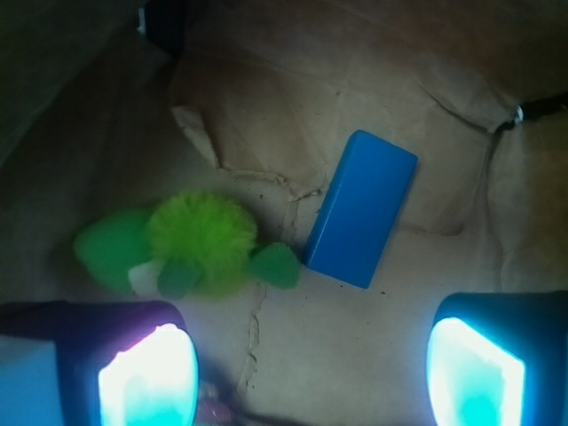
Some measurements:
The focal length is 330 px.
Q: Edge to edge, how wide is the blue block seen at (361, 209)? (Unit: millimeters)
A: 31mm
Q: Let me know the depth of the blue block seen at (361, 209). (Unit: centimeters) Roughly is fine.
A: 14cm
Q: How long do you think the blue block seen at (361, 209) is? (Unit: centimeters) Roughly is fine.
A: 6cm
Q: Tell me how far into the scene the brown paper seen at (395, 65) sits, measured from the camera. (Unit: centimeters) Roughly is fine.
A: 15cm
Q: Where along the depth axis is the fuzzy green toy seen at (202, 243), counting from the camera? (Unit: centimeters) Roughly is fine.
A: 11cm
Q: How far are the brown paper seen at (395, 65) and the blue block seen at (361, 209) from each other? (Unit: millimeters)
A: 72mm
